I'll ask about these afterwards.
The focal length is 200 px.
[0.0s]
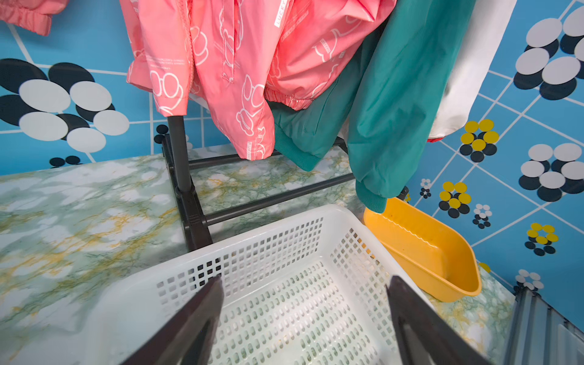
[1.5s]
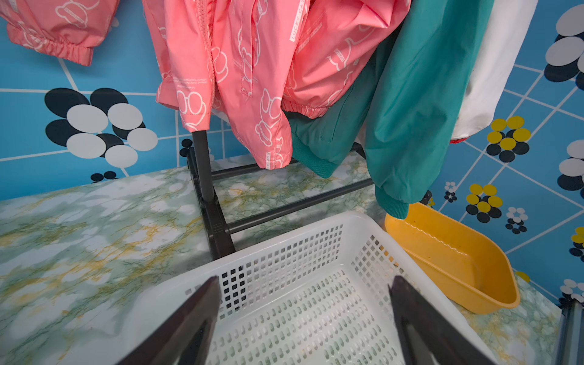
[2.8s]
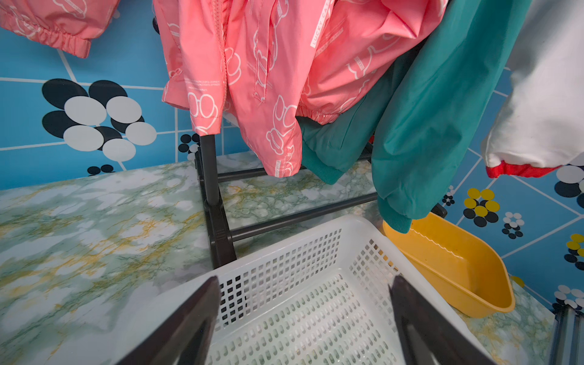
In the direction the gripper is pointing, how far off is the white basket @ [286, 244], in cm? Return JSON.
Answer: {"result_cm": 16.7}
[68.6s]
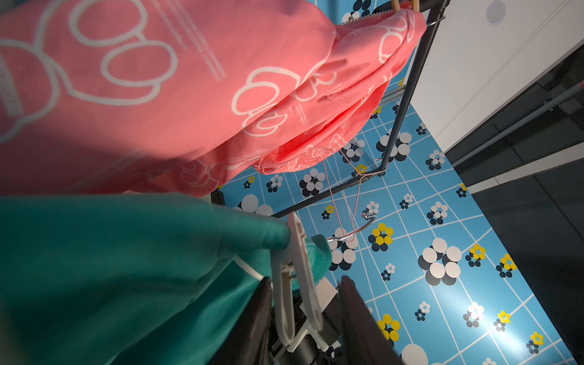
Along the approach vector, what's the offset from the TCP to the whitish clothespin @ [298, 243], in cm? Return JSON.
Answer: {"result_cm": 1.8}
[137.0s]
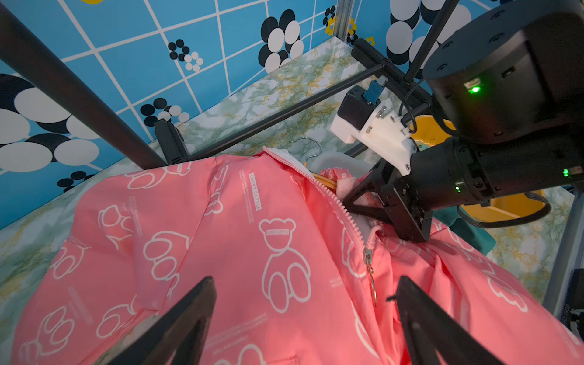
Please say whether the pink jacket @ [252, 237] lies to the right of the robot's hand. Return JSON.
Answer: {"result": false}
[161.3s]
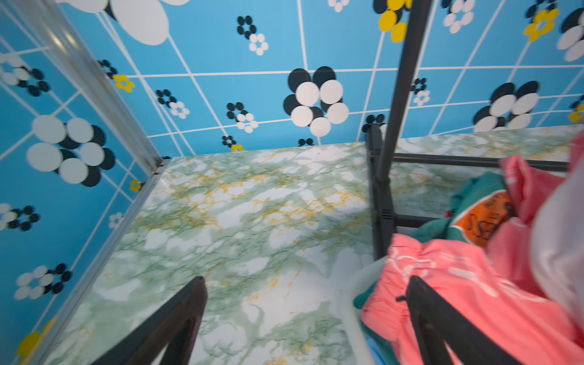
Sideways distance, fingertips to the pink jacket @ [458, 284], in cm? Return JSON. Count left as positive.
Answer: {"left_cm": -11.5}
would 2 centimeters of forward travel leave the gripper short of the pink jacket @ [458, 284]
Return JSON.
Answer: {"result": true}
